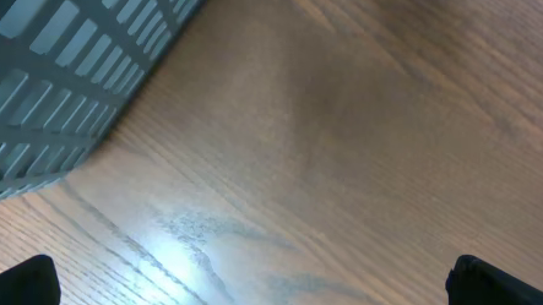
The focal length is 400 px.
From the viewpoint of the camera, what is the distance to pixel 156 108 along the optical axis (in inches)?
13.76

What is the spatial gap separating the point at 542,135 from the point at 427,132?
0.10 metres

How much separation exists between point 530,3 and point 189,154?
13.19 inches

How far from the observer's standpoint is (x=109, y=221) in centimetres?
34.3

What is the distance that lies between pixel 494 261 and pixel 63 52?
361 mm

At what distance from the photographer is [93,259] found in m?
0.34

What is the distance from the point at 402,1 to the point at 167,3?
21.9 cm

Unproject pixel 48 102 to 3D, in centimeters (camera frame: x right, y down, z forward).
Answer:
(-11.5, -2.6, 19.8)

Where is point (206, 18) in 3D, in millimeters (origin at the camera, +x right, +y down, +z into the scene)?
(-60, -122, 356)

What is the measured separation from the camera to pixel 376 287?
345mm

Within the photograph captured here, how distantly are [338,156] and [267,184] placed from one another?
0.07 meters

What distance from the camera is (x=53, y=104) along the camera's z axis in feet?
0.67

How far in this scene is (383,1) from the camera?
0.36 meters

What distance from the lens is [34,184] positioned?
0.846 ft

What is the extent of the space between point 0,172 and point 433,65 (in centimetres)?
33.8

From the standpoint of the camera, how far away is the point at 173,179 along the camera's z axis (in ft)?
1.14

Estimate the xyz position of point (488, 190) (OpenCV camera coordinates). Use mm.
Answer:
(186, 32, 353)

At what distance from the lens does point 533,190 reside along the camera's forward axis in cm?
35.4

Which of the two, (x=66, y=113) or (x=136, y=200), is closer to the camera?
(x=66, y=113)

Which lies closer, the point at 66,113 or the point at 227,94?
the point at 66,113
